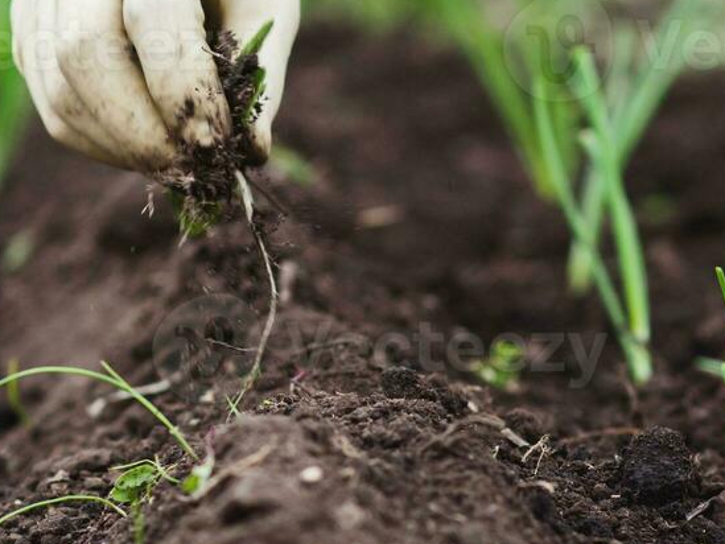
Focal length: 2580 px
I want the depth gap: how far behind the point at (101, 70) is the point at (258, 306) (centimeters)? -> 13.7 cm
How far is the point at (82, 24) from me, looking through this camera (centimeters)? -> 79.5 cm
Distance from camera to the clump of soil at (230, 147): does it exceed 40 cm? -> yes
Please tell me the depth of the point at (546, 240) as seen from the camera. [centimeters] -> 117.0 cm
How far is the point at (82, 24) to the clump of soil at (230, 147) (centimeters)? -> 6.4 cm
The point at (101, 70) and the point at (546, 240): distance (centimeters)? -> 41.6 cm
